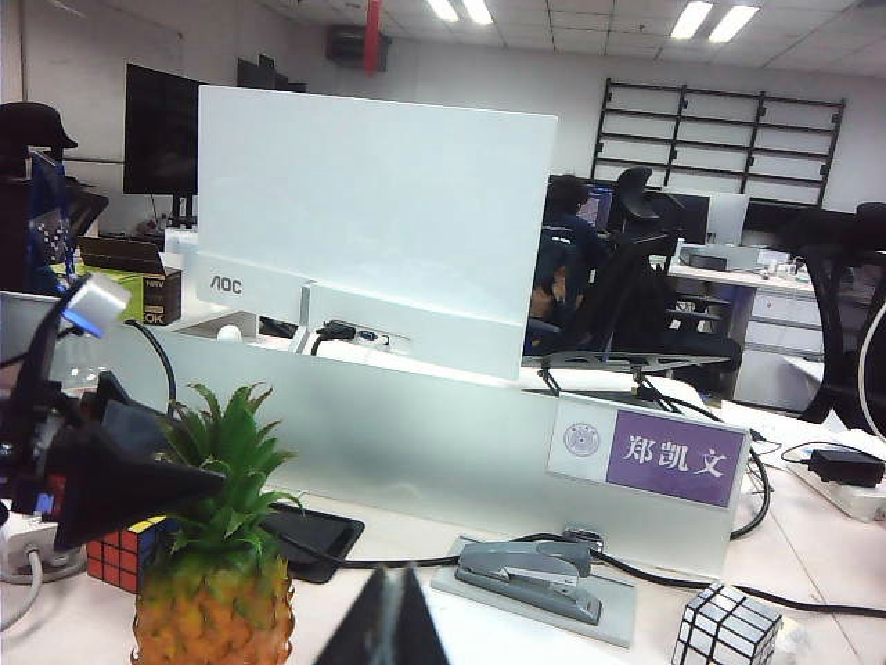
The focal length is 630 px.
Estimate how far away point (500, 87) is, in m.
6.205
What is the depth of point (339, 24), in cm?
615.8
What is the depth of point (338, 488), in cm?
72.3
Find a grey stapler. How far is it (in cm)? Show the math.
Pixel: (536, 574)
Endpoints: (525, 602), (544, 541)
Size in the image = √((544 - 525)² + (602 - 541)²) = 64 px
Real size ≈ 5.6 cm
Depth = focal length · real size / size in the image = 630 · 5.6 / 64 = 55.1 cm
